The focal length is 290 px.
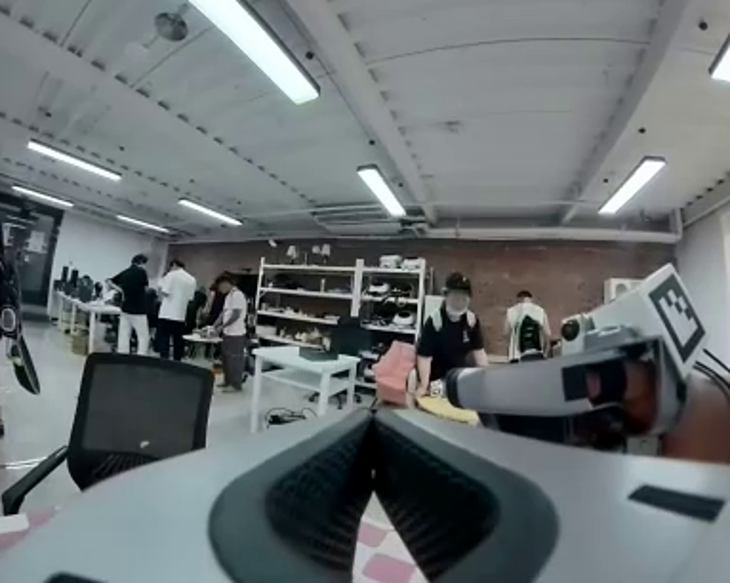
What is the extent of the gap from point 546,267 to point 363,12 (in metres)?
3.976

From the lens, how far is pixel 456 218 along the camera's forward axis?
433.8cm

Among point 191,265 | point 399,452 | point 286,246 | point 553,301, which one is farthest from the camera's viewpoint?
point 191,265

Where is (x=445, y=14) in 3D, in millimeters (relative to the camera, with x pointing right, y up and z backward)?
(476, 1595, -1212)

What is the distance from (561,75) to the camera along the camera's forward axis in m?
1.468

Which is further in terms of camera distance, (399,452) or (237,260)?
(237,260)

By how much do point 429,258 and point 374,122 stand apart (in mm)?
2712

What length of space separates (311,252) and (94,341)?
418.0 cm

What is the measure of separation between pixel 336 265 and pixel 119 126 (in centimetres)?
377.1

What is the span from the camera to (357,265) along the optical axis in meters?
4.353

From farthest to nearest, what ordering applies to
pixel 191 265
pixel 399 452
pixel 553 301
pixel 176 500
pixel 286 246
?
1. pixel 191 265
2. pixel 286 246
3. pixel 553 301
4. pixel 399 452
5. pixel 176 500

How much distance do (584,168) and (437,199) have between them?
194.4 centimetres

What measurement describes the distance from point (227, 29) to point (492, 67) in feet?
5.526

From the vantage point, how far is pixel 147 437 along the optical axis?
77.4 centimetres

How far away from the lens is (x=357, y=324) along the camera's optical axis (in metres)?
4.143

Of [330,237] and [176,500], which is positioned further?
[330,237]

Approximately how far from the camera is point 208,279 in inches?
213.73

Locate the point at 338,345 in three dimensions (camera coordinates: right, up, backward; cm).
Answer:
(-38.4, -79.2, -413.7)

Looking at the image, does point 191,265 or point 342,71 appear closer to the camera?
point 342,71

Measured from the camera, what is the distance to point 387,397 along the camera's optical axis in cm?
332.6

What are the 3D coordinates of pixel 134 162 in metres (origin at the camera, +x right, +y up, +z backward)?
(-3.290, 1.789, -3.188)

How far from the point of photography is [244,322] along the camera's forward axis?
351.7 centimetres

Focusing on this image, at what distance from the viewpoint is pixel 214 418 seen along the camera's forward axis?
102.76 inches
